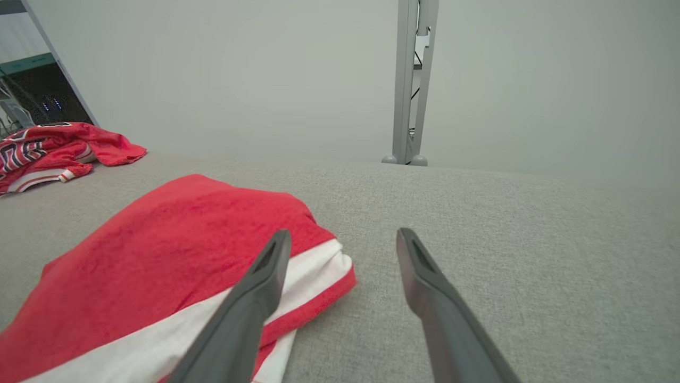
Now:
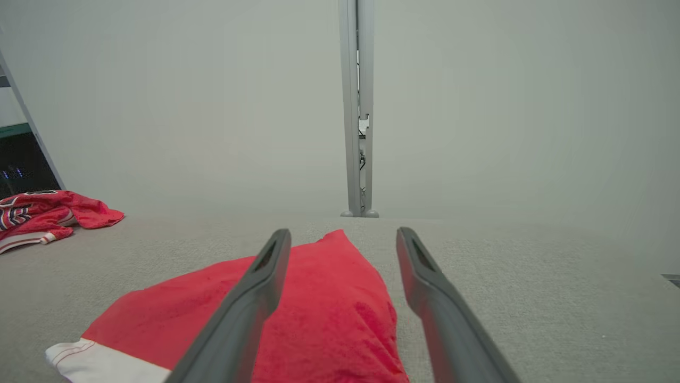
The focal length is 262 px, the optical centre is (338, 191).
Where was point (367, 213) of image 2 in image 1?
[414, 159]
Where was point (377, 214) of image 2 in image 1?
[425, 161]
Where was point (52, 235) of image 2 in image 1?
[71, 173]
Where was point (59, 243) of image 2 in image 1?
[77, 181]
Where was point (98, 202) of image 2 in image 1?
[119, 136]
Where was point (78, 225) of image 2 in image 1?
[98, 161]
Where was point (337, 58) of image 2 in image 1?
out of view
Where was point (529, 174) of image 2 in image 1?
[632, 122]
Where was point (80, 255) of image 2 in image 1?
[95, 197]
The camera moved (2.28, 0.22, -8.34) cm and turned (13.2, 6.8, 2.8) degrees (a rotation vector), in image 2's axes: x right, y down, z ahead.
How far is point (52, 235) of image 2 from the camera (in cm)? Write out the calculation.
Match in image 1: (71, 173)
Lens distortion: too large to triangulate
Depth: about 40.9 cm
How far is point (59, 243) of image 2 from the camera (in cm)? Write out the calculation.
Match in image 1: (77, 181)
Lens distortion: too large to triangulate
Depth: about 40.5 cm
